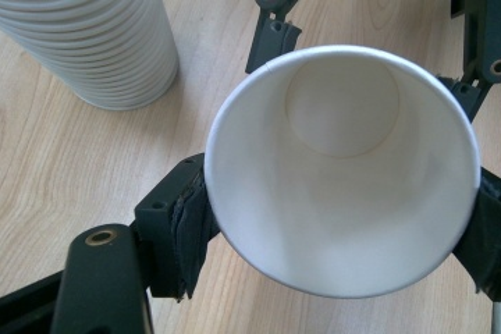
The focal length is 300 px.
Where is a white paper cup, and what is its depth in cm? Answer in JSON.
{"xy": [343, 167], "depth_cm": 14.4}
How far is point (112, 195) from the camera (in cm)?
18.5
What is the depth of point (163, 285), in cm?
7.4
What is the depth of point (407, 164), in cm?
11.1
